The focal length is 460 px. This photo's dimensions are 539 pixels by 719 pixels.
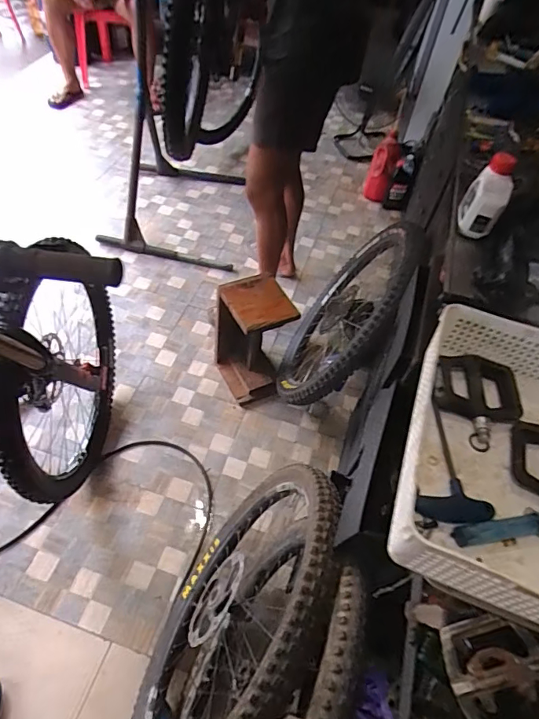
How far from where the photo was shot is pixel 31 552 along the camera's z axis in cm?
126.0

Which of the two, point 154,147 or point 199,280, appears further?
point 154,147

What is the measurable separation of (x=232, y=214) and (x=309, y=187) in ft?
1.63

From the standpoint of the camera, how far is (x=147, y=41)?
7.151 feet

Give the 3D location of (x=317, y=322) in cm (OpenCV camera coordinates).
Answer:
(17.5, -13.7, 172.0)

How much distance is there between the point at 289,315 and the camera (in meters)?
1.39

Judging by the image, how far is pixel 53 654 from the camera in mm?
1131

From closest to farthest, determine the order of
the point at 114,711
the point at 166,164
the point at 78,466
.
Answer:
the point at 114,711
the point at 78,466
the point at 166,164

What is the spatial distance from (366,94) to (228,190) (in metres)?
0.89

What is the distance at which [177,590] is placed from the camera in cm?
124.3

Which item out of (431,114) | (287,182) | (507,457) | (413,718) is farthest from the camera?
(431,114)

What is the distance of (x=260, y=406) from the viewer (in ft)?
5.34

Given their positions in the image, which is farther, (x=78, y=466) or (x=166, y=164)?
(x=166, y=164)

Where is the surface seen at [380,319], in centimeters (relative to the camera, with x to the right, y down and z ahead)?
(28.5, -10.3, 119.9)

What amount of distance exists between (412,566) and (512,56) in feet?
5.89

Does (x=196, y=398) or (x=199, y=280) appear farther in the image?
(x=199, y=280)

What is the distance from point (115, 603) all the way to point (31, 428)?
56.6 cm

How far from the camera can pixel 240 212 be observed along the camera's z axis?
218.4 centimetres

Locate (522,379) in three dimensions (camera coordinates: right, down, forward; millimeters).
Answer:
(338, 26, 630)

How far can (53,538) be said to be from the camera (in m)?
1.29

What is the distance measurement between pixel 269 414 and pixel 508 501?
3.746ft

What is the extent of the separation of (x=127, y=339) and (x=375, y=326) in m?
0.97

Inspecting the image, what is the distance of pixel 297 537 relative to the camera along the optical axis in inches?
41.80
